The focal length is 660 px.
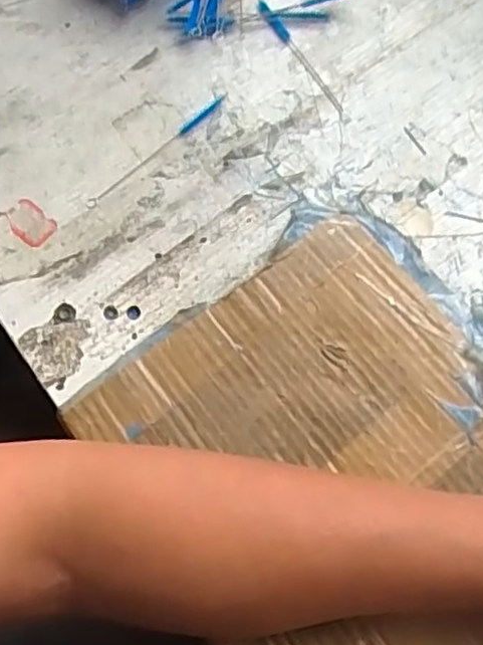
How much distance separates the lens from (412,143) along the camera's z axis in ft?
1.506

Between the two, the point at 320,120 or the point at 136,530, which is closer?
the point at 136,530

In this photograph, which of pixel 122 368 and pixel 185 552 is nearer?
pixel 185 552

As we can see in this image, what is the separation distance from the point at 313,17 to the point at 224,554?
39.4cm

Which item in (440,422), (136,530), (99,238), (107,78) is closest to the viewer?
(136,530)

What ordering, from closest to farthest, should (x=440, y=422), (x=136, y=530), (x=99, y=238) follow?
1. (x=136, y=530)
2. (x=440, y=422)
3. (x=99, y=238)

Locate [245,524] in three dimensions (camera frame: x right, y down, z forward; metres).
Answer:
(0.001, 0.089, 0.308)

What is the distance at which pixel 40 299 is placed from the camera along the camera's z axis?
0.418 meters

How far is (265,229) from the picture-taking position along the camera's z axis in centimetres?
43.6

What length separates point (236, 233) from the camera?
435 millimetres

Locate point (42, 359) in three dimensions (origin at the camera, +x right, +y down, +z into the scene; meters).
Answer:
(-0.123, 0.022, 0.408)

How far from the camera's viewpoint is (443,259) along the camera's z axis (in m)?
0.428

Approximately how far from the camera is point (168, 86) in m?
0.475

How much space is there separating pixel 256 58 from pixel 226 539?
0.344 meters

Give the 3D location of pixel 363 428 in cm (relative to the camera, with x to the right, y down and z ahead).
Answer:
(6.9, 5.9, 38.8)

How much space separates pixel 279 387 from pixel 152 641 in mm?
163

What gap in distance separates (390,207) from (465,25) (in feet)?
0.581

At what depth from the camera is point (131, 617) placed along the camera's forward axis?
1.058 feet

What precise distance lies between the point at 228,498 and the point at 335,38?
1.168 ft

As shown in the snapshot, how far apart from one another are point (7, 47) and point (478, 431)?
0.430 m

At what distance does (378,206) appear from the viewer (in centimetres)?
44.2

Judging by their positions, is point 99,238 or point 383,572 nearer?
point 383,572

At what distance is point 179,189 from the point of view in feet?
1.464
